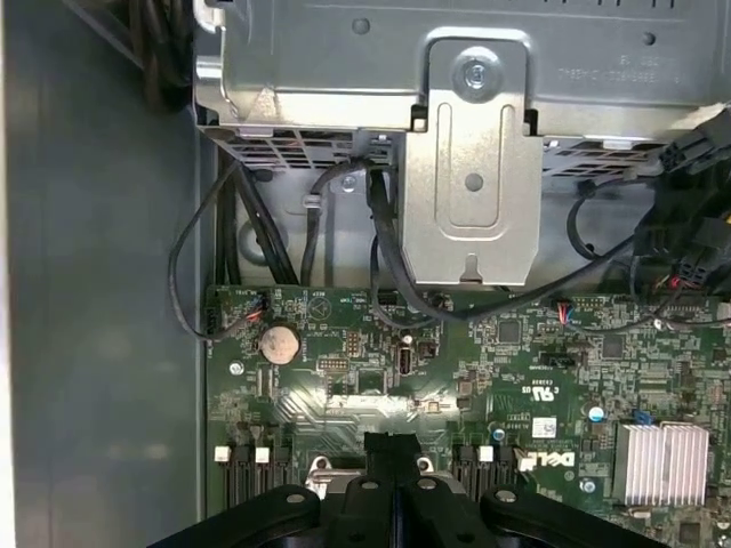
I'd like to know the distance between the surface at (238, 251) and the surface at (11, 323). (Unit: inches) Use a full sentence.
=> The segment joining the surface at (238, 251) and the surface at (11, 323) has a length of 6.4 inches.
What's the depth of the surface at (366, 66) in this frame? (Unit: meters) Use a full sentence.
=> From the lens, the surface at (366, 66) is about 0.155 meters away.
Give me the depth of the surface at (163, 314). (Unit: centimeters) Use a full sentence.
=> From the lens, the surface at (163, 314) is about 19.3 centimeters away.
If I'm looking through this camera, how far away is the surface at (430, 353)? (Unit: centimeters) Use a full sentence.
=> Along the camera's viewing axis, the surface at (430, 353) is 24.4 centimeters out.
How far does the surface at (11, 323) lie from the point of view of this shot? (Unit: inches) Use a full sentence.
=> The camera sees the surface at (11, 323) at a depth of 3.7 inches.
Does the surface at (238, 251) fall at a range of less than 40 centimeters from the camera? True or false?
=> True
